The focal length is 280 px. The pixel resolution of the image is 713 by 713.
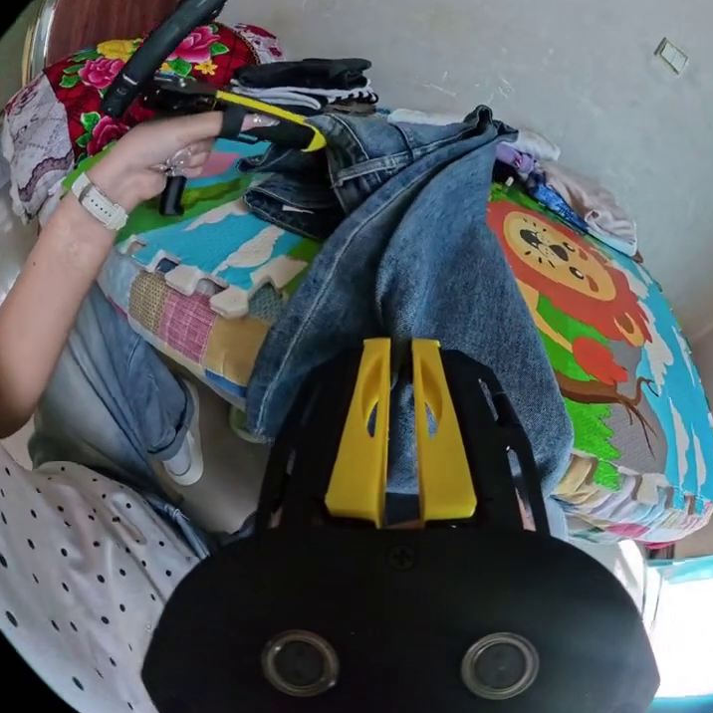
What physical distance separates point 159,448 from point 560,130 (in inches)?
60.19

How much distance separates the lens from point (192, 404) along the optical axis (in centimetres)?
70.0

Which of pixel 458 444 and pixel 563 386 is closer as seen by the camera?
pixel 458 444

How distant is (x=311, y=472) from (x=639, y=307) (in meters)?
0.673

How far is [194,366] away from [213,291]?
89 millimetres

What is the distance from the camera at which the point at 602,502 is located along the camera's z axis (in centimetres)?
20.9

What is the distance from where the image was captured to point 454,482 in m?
0.063

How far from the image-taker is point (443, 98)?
0.691 meters

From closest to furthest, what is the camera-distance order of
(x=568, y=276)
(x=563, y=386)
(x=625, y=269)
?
1. (x=563, y=386)
2. (x=568, y=276)
3. (x=625, y=269)

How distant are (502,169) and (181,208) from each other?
2.352 ft

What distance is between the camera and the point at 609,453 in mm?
200

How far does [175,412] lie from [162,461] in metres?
0.150

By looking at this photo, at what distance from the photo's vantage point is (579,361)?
0.263 metres

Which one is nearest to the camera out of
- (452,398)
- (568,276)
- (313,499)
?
(313,499)

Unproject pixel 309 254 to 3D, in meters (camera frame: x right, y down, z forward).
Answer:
(-0.054, -0.109, 0.292)

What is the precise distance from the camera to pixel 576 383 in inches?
9.63

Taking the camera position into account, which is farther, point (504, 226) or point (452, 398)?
point (504, 226)

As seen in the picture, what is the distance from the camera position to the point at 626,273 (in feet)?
1.496

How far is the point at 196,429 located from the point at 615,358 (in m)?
0.959

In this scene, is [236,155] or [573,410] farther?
[236,155]

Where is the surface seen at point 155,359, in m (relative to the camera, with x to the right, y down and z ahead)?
(-0.463, 0.014, 0.563)

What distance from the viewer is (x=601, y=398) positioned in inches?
9.30

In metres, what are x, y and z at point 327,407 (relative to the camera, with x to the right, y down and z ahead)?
(-0.009, 0.016, 0.085)
